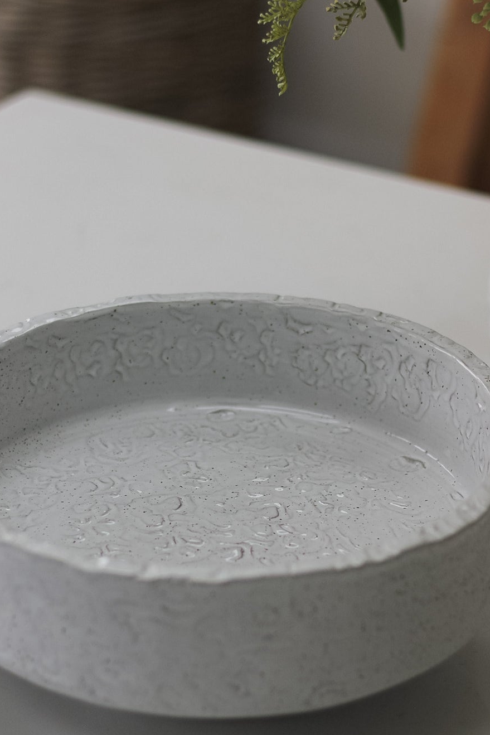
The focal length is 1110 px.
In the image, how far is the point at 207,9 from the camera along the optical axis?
1.76 meters

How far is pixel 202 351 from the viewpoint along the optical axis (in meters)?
0.50

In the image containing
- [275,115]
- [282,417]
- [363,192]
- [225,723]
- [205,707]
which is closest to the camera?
[205,707]

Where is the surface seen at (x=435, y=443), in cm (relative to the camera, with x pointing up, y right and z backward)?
(-3, 8, -47)

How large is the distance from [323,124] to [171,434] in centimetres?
191

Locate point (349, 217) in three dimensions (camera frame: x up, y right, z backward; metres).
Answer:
(0.11, 0.08, -0.81)

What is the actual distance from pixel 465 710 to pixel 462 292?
358 mm

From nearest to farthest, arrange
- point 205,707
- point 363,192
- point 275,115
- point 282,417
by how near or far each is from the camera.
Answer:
point 205,707 → point 282,417 → point 363,192 → point 275,115

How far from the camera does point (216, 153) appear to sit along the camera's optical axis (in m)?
0.91

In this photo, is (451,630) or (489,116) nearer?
(451,630)

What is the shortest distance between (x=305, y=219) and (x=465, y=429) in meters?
0.38

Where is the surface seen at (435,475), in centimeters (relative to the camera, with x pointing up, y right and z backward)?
(-4, 8, -46)

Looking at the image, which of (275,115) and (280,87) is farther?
(275,115)

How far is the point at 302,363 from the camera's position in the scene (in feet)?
1.64

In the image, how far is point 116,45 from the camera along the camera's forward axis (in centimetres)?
170

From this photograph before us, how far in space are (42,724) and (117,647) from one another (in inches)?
3.5

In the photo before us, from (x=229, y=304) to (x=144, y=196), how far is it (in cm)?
36

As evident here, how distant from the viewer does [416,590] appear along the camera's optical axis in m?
0.33

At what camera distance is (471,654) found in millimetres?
425

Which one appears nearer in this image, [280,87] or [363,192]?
[280,87]

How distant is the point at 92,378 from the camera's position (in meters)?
0.49

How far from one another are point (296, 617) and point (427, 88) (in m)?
1.37

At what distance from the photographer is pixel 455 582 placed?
0.34 m
